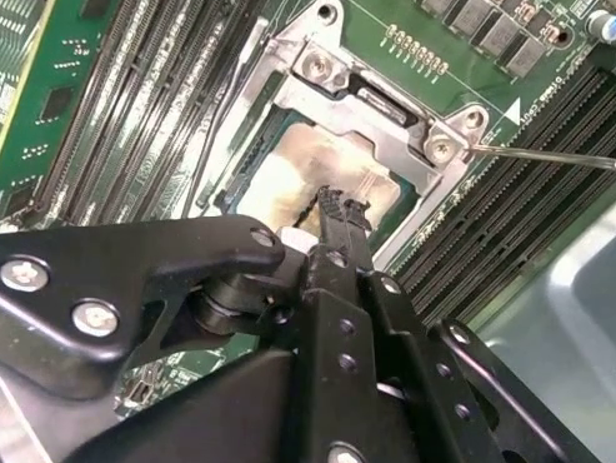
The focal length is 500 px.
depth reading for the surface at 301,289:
110 mm
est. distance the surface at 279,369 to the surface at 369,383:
15 mm
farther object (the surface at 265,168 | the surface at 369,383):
the surface at 265,168
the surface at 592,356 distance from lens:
156 mm
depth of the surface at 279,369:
81 mm
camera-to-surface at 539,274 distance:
188 mm
